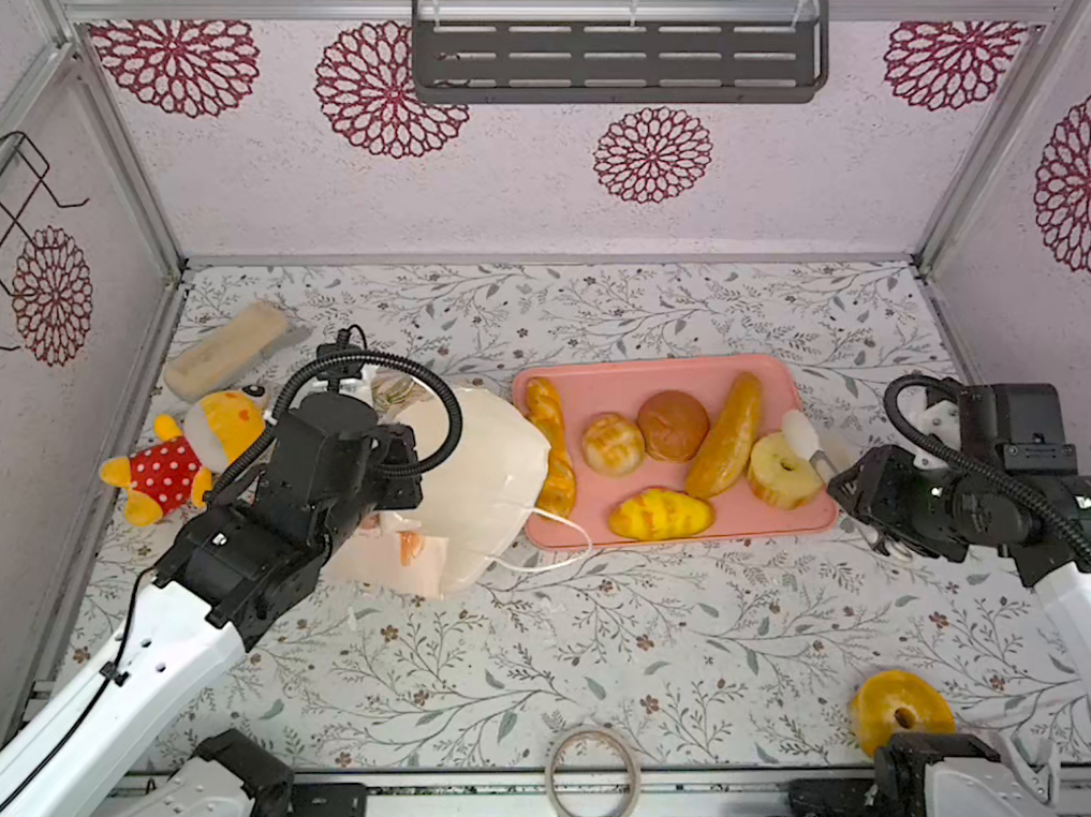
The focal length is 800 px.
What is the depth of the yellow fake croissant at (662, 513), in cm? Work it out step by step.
Opposite edges: (609, 513), (714, 513)
Actual span ≈ 12.3 cm
Apparent span = 714 - 609 = 105 px
Distance = focal length · actual span / apparent span = 800 · 12.3 / 105 = 93.7 cm
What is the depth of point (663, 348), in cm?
113.6
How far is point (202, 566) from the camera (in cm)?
51.4
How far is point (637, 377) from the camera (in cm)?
111.9
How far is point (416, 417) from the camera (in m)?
0.85
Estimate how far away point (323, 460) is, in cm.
54.1
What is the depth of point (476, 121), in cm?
110.2
